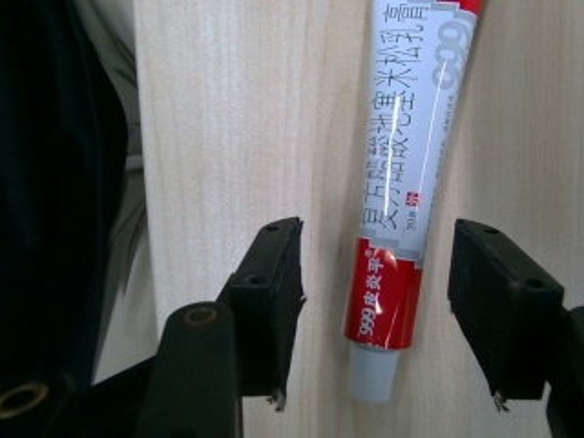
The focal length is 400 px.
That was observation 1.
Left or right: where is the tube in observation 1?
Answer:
Right
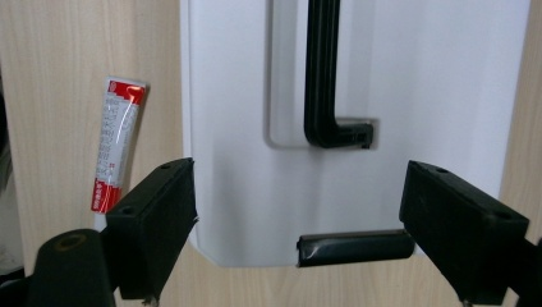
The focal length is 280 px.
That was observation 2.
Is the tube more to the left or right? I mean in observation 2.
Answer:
Left
